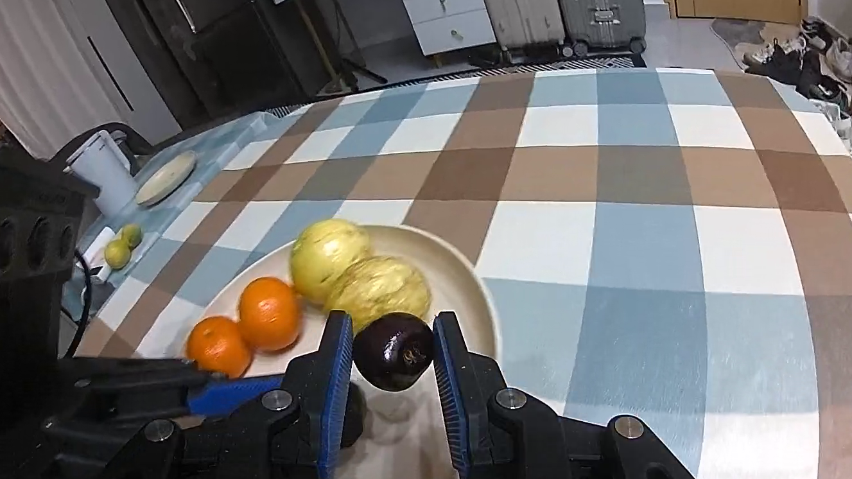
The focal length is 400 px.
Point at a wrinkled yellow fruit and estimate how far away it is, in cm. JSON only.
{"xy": [382, 293], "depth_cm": 17.9}
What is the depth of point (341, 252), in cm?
21.5
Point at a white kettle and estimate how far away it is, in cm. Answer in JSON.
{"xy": [103, 171], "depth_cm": 91.6}
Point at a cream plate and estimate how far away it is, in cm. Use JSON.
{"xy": [485, 299], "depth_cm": 17.4}
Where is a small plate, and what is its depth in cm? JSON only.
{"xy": [167, 177], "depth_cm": 89.2}
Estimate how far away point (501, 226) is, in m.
0.247
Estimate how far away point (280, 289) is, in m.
0.222
